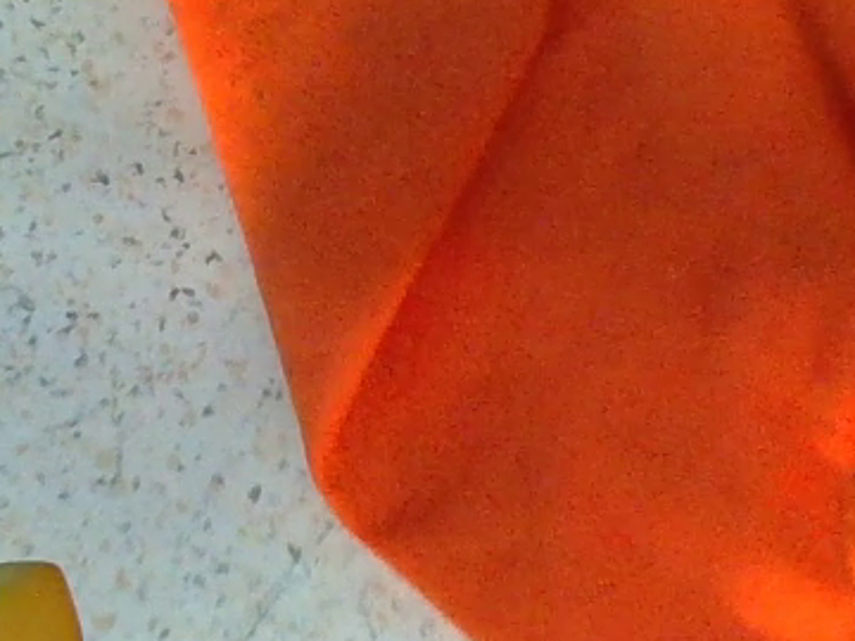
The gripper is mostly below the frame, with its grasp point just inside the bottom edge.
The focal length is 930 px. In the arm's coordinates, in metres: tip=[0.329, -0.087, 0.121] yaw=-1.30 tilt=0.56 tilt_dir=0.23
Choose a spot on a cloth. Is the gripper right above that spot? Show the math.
Cloth: at (744, 117)
Where the gripper would land: (523, 486)
Offset right in the picture: about 0.048 m
Offset up in the picture: about 0.078 m
Picture right, in the arm's axes = (cos(yaw), sin(yaw)) = (cos(-1.30), sin(-1.30)) = (0.267, -0.964)
Picture up, in the arm's axes = (-sin(yaw), cos(yaw)) = (0.964, 0.267)
Move = offset right * picture right + offset up * picture up = 0.048 * (0.267, -0.964) + 0.078 * (0.964, 0.267) = (0.088, -0.025) m
New position = tip + move = (0.329, -0.087) + (0.088, -0.025) = (0.417, -0.112) m
Distance to move = sqrt(0.088^2 + (-0.025)^2) = 0.091 m
Lined up (within 0.02 m)? 0.091 >= 0.02, so no
